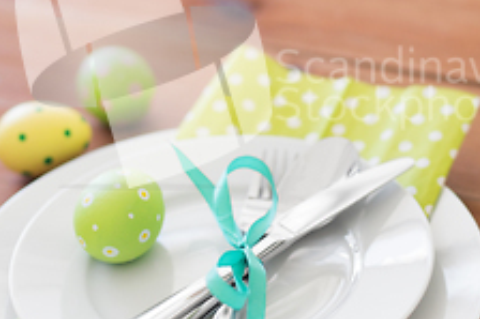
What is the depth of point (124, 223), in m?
0.634
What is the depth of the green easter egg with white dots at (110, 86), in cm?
72.6
